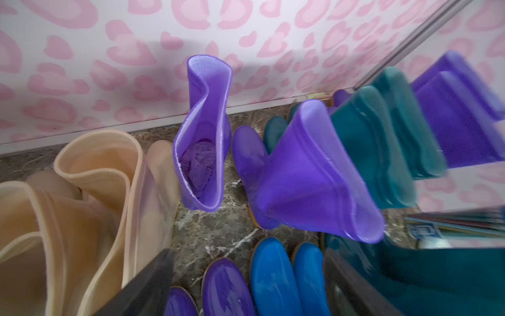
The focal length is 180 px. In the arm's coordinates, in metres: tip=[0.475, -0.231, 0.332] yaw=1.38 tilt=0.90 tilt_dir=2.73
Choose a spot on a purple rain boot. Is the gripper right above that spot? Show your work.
Purple rain boot: at (304, 184)
Spot straight below the gripper: (206, 242)
Gap right in the picture ≈ 0.107 m
Gap up in the picture ≈ 0.070 m
Picture right, in the arm's axes = (cos(yaw), sin(yaw)) = (cos(1.38), sin(1.38)) = (0.190, 0.982)
Picture up, in the arm's axes = (-sin(yaw), cos(yaw)) = (-0.982, 0.190)
Move = gap right · picture right + gap up · picture up = 0.107 · (0.190, 0.982) + 0.070 · (-0.982, 0.190) = (-0.048, 0.118) m
Target = tip + move = (0.475, -0.231) + (-0.048, 0.118) = (0.427, -0.113) m
Length of the move = √((-0.048)² + 0.118²) = 0.127 m
Lined up (within 0.02 m)? 0.127 ≥ 0.02, so no
